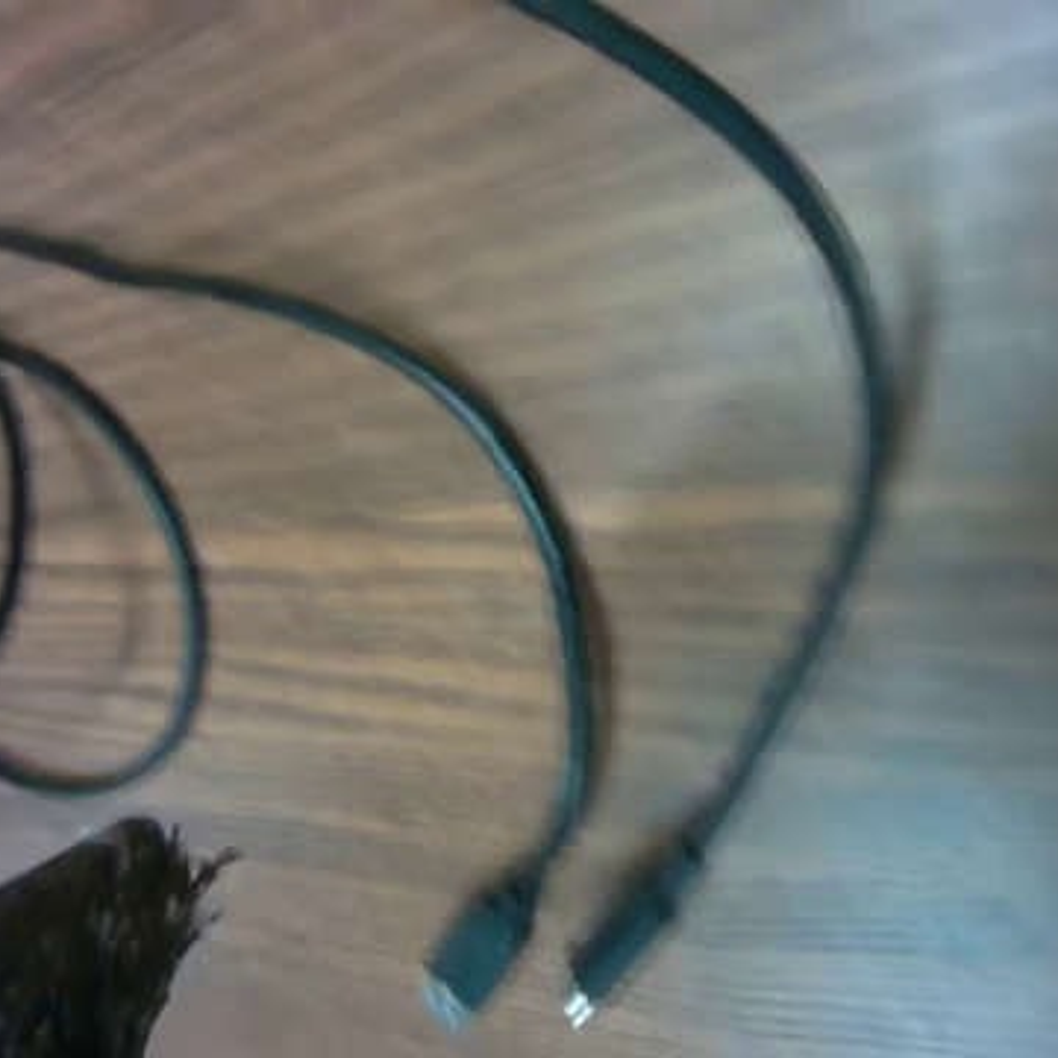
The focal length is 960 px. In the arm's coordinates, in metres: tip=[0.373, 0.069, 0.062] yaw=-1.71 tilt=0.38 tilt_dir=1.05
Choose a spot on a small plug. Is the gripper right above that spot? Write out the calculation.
Small plug: at (483, 944)
Where the gripper would land: (822, 623)
Offset right in the picture ≈ -0.068 m
Offset up in the picture ≈ -0.084 m
Picture right, in the arm's axes = (cos(yaw), sin(yaw)) = (cos(-1.71), sin(-1.71)) = (-0.139, -0.990)
Picture up, in the arm's axes = (-sin(yaw), cos(yaw)) = (0.990, -0.139)
Move = offset right · picture right + offset up · picture up = -0.068 · (-0.139, -0.990) + (-0.084) · (0.990, -0.139) = (-0.074, 0.079) m
New position = tip + move = (0.373, 0.069) + (-0.074, 0.079) = (0.299, 0.148) m
Distance to move = √((-0.074)² + 0.079²) = 0.108 m
Lined up (within 0.02 m)? 0.108 ≥ 0.02, so no
